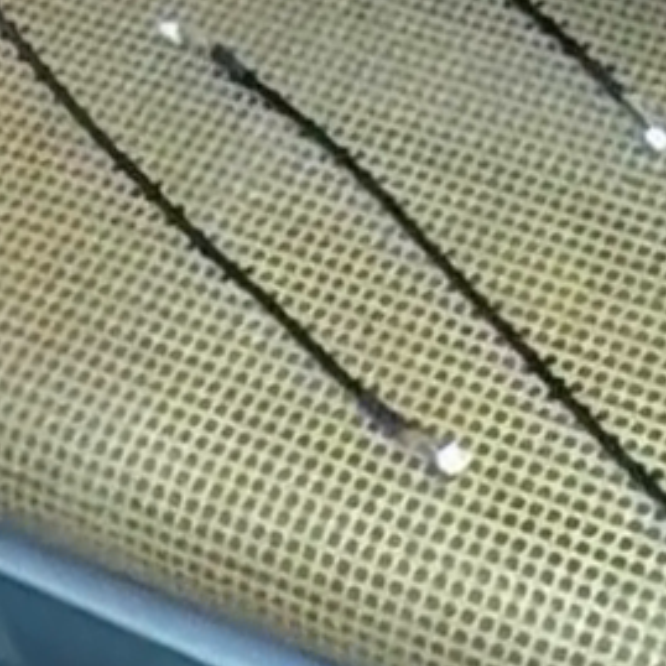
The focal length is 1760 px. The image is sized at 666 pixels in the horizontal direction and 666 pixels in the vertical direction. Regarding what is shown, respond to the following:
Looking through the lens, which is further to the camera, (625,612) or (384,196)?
(384,196)

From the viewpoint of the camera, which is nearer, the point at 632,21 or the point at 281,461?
the point at 281,461

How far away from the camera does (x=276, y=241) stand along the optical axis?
50.7 cm

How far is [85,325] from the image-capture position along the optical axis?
0.506 meters

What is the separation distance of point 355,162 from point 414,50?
0.143ft

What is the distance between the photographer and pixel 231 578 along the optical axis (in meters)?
0.467

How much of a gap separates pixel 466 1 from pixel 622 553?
0.648 ft

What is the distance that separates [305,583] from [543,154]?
146 mm

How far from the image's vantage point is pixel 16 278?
1.698ft

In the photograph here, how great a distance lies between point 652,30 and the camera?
53.3 centimetres

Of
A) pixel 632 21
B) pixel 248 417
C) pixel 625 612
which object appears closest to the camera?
pixel 625 612

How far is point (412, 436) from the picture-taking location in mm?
462

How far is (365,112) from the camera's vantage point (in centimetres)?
53.3

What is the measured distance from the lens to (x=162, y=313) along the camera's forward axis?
502mm

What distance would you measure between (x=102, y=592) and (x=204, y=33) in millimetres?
173

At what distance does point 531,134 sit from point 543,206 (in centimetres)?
2.6

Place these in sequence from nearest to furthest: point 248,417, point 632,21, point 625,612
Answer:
point 625,612, point 248,417, point 632,21

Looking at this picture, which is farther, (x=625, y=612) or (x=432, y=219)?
(x=432, y=219)

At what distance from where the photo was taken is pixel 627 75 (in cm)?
52.8

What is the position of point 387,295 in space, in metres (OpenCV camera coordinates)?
(0.015, -0.010, 0.490)

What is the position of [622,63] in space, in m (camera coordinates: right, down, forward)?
(0.088, -0.082, 0.529)

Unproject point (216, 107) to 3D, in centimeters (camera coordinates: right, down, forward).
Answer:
(-3.5, -6.8, 53.4)

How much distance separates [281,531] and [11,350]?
0.103 metres
